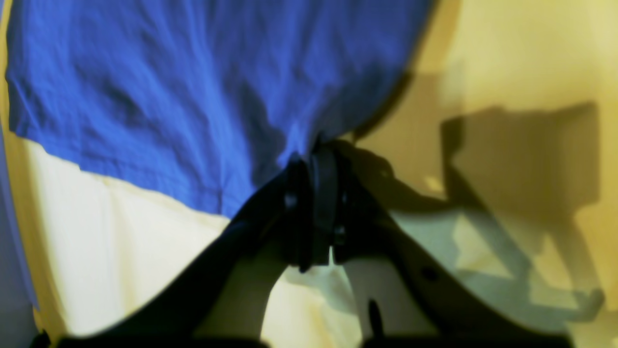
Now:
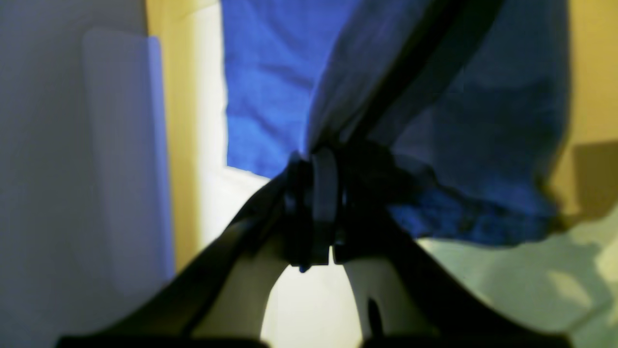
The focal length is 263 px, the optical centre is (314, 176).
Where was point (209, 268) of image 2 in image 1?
on the gripper
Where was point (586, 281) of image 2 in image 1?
[472, 216]
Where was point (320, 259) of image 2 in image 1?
on the gripper
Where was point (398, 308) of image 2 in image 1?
on the gripper
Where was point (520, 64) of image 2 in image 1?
out of view
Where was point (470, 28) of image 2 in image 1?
out of view
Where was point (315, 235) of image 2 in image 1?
on the gripper
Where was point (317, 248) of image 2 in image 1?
on the gripper
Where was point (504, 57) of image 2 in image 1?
out of view
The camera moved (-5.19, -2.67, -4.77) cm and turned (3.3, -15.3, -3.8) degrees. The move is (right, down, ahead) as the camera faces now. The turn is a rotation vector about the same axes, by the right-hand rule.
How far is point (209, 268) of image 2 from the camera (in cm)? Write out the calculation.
In image 1: it moves with the camera, so can't triangulate
Depth ≈ 6.2 cm
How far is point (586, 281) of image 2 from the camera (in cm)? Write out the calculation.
In image 1: (472, 216)
Lens distortion: too large to triangulate
Depth ≈ 12.7 cm
